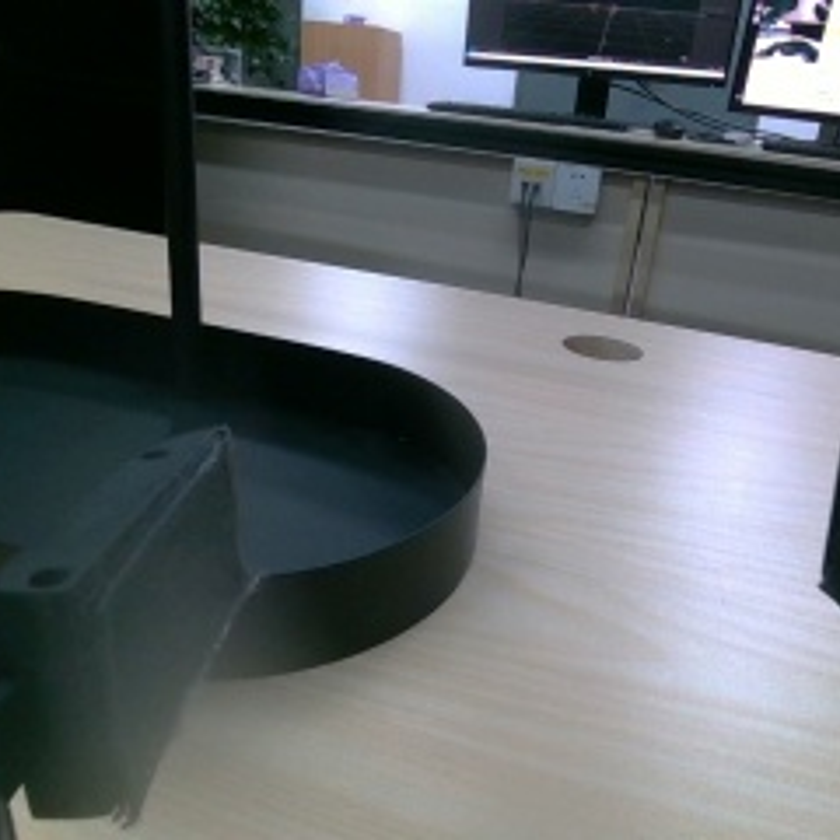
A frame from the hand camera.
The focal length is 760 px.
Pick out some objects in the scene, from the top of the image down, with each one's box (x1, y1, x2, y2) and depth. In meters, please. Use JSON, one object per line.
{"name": "white power outlet", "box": [511, 158, 556, 210], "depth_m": 1.404}
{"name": "white power outlet", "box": [553, 164, 602, 214], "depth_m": 1.386}

